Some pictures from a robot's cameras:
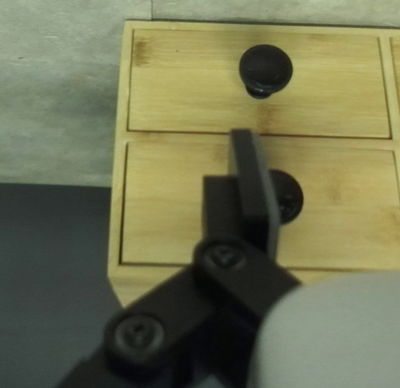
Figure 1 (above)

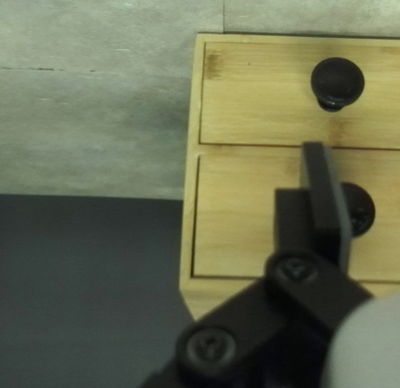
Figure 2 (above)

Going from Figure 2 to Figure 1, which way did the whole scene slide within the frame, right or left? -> Left.
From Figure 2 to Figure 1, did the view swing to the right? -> Yes.
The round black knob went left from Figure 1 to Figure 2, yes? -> No.
